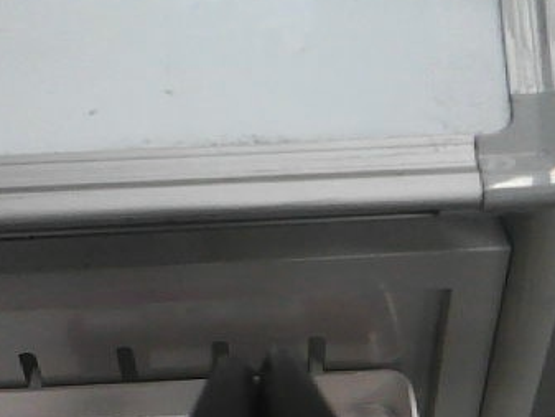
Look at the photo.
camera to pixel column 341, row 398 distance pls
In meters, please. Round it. Approximately 0.36 m.
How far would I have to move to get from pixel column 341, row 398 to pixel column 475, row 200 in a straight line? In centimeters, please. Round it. They're about 16 cm apart.
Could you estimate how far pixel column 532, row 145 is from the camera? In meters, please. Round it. It's 0.23 m away.
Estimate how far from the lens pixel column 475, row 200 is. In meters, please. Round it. Looks like 0.22 m.
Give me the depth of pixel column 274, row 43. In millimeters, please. 234 mm from the camera.
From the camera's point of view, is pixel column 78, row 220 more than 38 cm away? No.
